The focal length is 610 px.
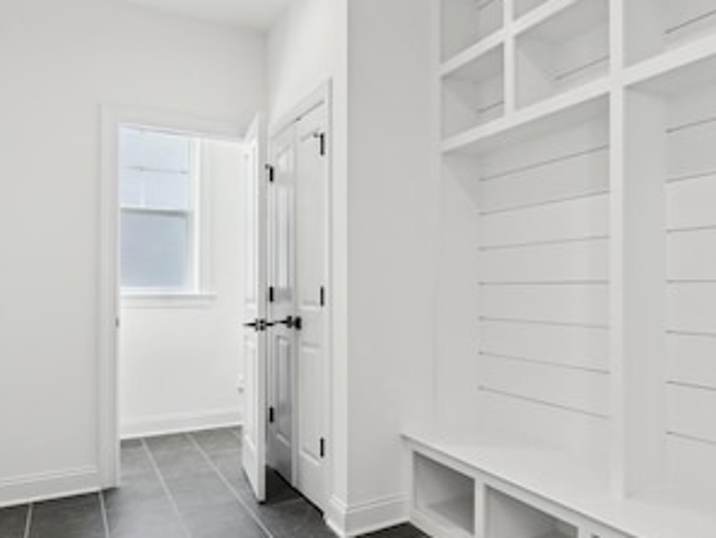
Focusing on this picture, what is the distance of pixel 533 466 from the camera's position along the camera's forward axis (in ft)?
7.51

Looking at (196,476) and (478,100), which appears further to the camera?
(196,476)

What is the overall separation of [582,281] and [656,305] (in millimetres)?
459

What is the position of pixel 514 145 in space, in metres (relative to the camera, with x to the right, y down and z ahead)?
(0.76, -0.58, 2.82)

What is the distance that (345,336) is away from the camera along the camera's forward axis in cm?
291

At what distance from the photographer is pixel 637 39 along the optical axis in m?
1.96

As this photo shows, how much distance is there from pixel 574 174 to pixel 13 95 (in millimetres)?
3110

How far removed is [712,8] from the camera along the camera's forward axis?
186 centimetres

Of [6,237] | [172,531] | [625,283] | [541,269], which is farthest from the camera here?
[6,237]

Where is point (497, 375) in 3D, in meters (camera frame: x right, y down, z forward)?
(0.71, 0.53, 2.95)

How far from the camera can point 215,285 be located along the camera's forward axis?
560 cm

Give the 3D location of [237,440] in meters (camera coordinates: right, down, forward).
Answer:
(-0.86, 1.33, 4.99)

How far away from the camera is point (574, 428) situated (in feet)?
7.94

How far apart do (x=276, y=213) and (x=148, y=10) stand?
1.46 metres

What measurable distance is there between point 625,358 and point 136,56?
136 inches

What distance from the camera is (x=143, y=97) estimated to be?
4091mm

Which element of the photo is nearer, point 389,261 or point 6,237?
point 389,261

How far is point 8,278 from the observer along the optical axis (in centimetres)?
381

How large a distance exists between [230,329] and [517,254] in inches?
131

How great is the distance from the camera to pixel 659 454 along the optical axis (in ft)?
6.42

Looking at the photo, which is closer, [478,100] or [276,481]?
[478,100]

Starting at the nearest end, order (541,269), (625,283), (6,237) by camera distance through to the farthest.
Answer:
(625,283) → (541,269) → (6,237)

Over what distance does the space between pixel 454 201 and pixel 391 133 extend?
1.47 feet
